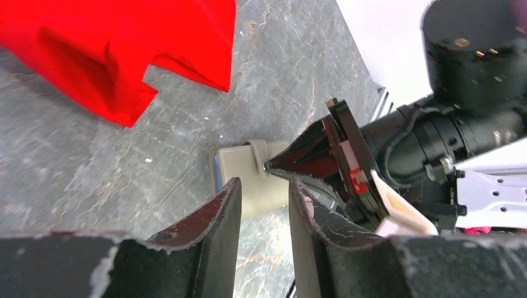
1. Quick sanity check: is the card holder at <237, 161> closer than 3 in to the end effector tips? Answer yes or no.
no
